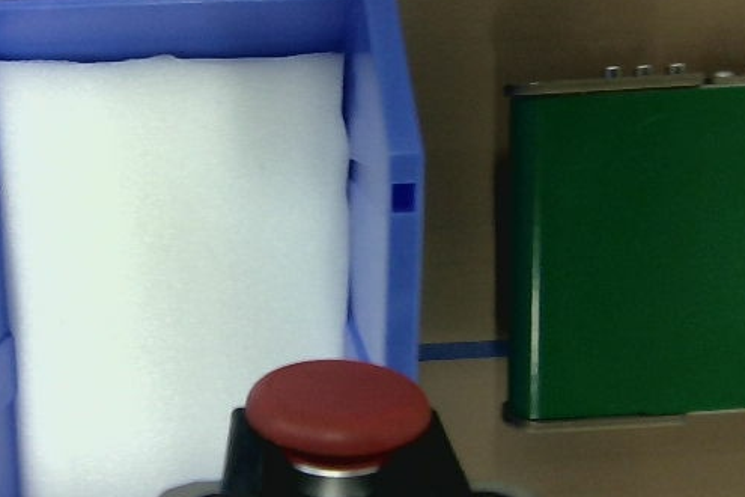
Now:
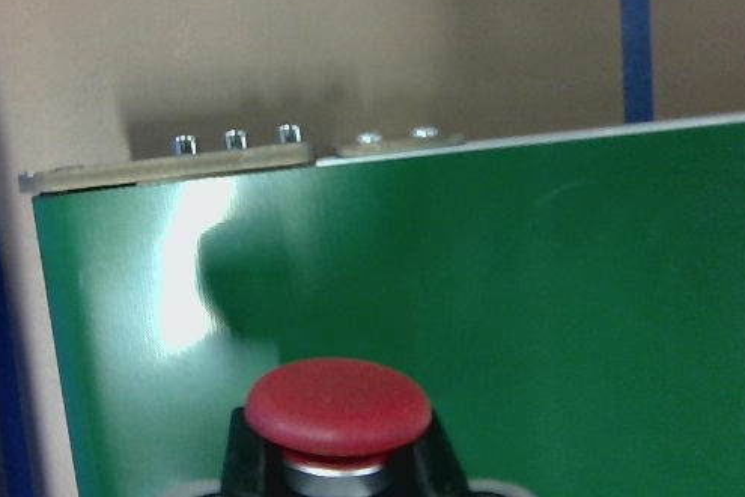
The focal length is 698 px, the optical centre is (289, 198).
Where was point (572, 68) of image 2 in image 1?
out of view
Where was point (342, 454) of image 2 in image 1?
moved
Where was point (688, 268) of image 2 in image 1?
out of view
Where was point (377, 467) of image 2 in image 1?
moved
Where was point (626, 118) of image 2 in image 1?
out of view
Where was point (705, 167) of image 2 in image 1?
out of view
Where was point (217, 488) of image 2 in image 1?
on the gripper
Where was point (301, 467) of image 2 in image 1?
moved
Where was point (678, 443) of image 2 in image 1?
out of view
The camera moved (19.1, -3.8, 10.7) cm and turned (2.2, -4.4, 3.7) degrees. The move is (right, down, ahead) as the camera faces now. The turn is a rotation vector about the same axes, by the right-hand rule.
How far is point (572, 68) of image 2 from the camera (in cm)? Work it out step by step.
Match in image 1: out of view, so can't triangulate
Depth by eye ≈ 24.4 cm
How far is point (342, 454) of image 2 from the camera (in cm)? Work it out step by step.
Match in image 1: it moved, so can't triangulate
Depth by eye ≈ 12.8 cm
